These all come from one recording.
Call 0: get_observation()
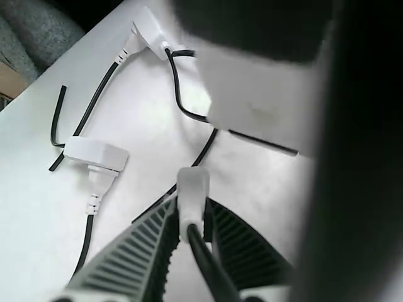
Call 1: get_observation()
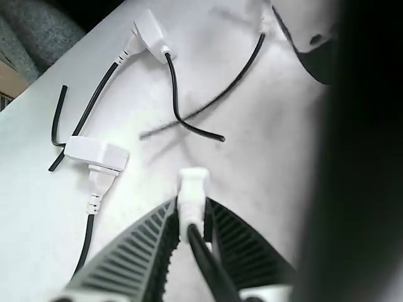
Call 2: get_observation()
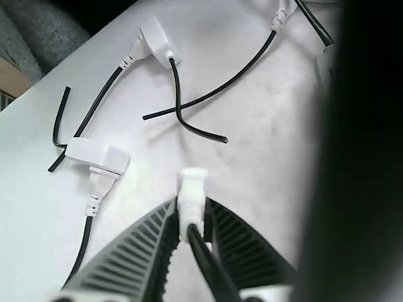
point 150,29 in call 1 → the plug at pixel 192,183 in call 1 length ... 16.6cm.
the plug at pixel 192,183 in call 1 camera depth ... 13.0cm.
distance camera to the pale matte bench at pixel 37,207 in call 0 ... 23.4cm.
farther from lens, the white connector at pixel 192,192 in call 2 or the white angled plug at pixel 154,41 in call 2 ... The white angled plug.
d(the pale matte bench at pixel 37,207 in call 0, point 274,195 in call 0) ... 19.0cm.
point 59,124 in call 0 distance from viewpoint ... 25.5cm.
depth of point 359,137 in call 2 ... 17.3cm.
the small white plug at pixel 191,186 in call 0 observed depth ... 12.4cm.
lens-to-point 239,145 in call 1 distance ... 19.8cm.
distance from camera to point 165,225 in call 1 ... 11.0cm.
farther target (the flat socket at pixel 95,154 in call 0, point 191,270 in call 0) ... The flat socket at pixel 95,154 in call 0.
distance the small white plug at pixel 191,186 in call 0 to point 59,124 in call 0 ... 18.2cm.
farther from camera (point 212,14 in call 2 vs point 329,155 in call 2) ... Point 212,14 in call 2.
